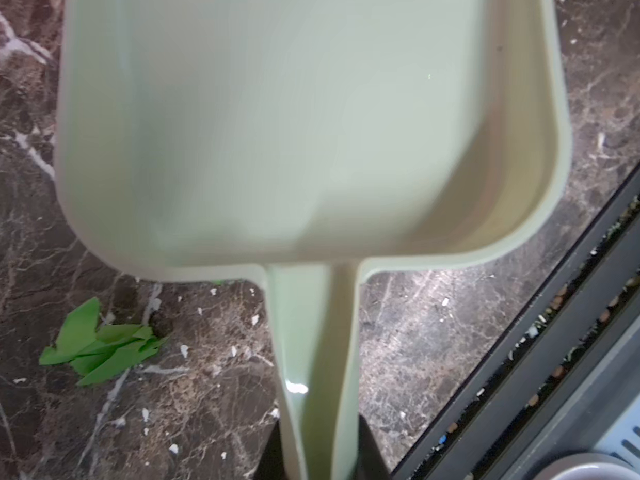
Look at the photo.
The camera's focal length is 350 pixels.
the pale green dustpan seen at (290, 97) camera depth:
10.5 cm
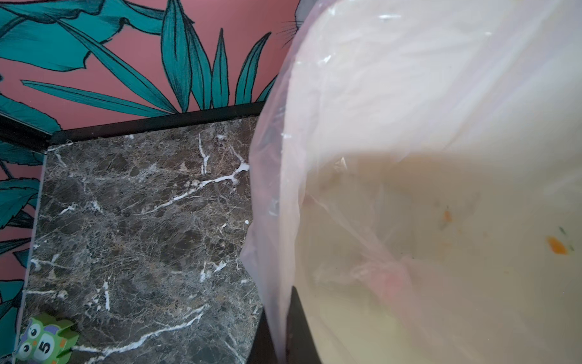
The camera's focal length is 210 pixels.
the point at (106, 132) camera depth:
39.9 cm
